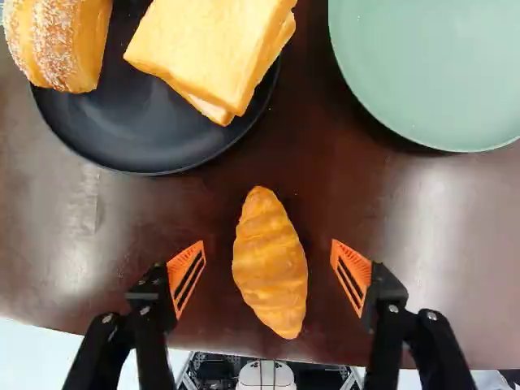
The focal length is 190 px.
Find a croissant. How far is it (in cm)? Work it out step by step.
Position in the image: (270, 263)
Edge pixels: (270, 190), (270, 327)
Size in the image = 327 - 190 = 137 px
True size ≈ 12.1 cm
Depth = focal length · true size / size in the image = 190 · 12.1 / 137 = 16.8 cm
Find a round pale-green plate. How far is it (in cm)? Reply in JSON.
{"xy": [432, 65], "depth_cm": 18.5}
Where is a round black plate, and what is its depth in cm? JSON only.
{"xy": [132, 126], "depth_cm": 19.5}
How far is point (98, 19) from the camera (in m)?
0.171
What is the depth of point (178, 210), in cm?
20.0
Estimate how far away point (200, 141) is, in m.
0.192
